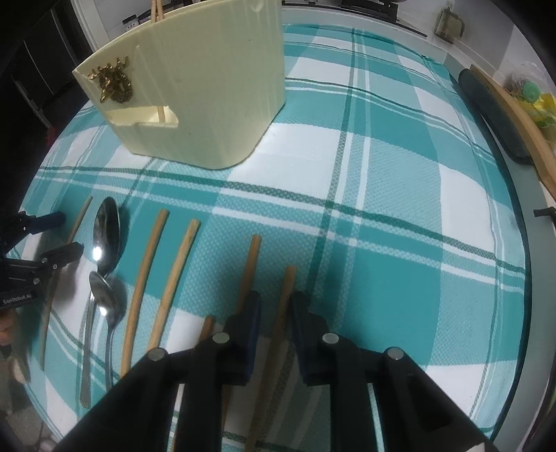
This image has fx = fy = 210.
- Compute the depth of the point at <126, 335> in camera coordinates. Report lengths in inches. Digits only.
= 4.6
- distance from camera to the point at <165, 153> (inches)? Digits only.
= 6.1
- Is the point at <430, 315> nearer than 8 inches to the camera or not?
= yep
- which is nearer, the point at <373, 73> or the point at <301, 327>
= point at <301, 327>
